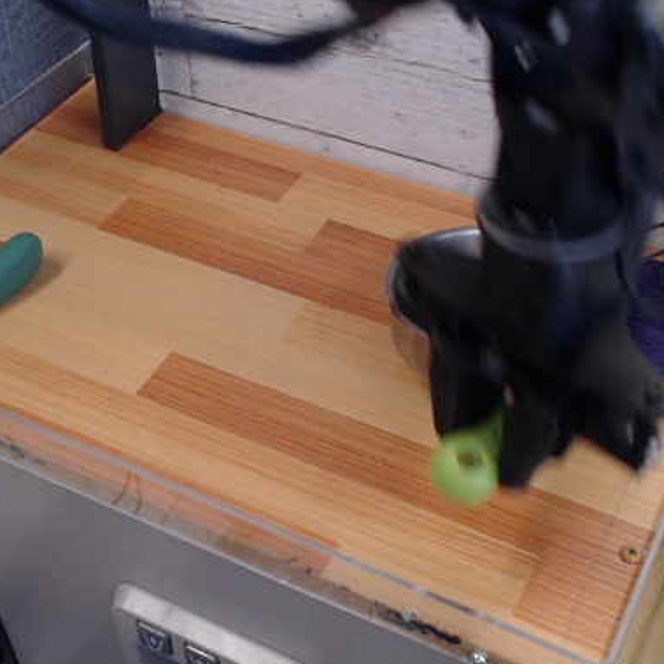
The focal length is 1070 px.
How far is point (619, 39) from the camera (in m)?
0.23
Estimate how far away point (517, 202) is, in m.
0.29
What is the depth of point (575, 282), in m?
0.30
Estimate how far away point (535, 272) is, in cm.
29.5
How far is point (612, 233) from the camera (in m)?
0.28
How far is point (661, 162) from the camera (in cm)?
27.0
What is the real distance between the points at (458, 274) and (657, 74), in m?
0.11
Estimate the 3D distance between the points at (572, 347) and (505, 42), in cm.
9.5
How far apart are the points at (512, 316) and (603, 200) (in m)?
0.05
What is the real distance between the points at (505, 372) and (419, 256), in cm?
4.6
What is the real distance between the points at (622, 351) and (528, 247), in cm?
5.6
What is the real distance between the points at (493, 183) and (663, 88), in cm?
5.3
